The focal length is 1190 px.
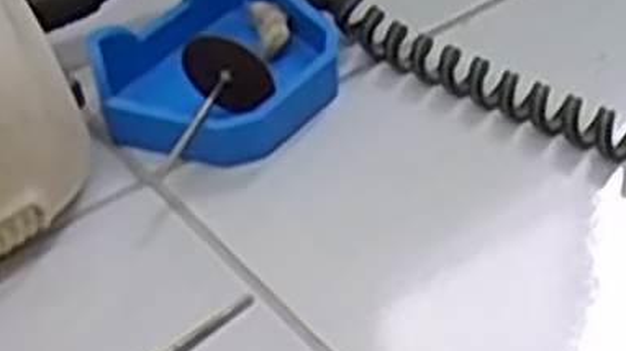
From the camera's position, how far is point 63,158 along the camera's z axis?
34.0 centimetres

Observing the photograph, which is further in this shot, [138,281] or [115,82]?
[115,82]

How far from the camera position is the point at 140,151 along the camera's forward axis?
1.241 feet

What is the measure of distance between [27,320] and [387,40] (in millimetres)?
151

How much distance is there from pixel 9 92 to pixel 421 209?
0.136m

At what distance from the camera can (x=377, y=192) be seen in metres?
0.392

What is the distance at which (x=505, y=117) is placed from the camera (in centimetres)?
37.7

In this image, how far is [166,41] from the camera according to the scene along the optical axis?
395mm

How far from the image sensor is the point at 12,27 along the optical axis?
0.335m

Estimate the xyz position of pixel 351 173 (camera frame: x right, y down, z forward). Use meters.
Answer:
(0.013, -0.001, 0.394)

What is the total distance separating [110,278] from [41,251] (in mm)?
24

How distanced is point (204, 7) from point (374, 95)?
0.065 meters

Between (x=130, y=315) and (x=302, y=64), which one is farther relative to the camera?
(x=302, y=64)

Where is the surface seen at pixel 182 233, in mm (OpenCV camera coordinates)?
(-38, 17, 350)

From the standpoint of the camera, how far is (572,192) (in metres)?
0.371

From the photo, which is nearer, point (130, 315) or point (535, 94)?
point (130, 315)

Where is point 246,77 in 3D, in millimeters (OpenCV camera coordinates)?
(-20, -30, 369)

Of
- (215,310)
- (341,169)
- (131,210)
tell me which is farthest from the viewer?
(341,169)

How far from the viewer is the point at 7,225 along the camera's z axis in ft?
1.087

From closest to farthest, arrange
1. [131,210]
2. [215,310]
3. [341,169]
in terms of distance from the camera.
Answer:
1. [215,310]
2. [131,210]
3. [341,169]

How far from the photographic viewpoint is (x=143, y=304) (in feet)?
1.087

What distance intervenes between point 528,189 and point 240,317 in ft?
0.355

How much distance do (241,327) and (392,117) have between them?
0.338 feet
